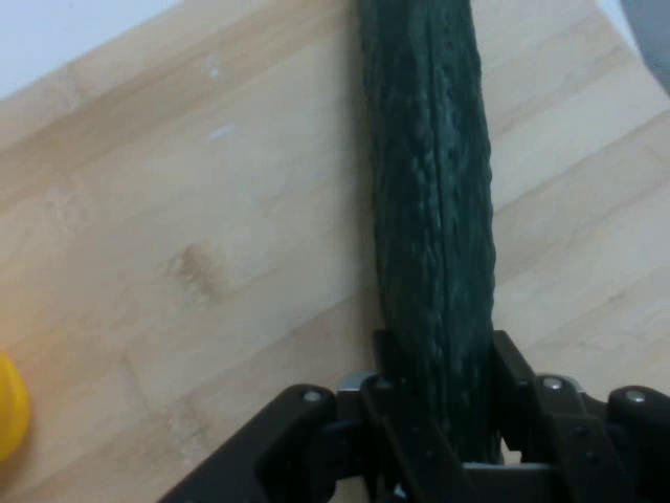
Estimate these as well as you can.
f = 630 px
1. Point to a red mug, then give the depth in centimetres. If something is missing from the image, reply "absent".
absent
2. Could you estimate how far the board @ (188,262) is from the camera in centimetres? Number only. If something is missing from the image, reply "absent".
23.0
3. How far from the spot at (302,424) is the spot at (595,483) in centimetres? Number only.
5.3
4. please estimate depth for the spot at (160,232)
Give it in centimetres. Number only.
23.2
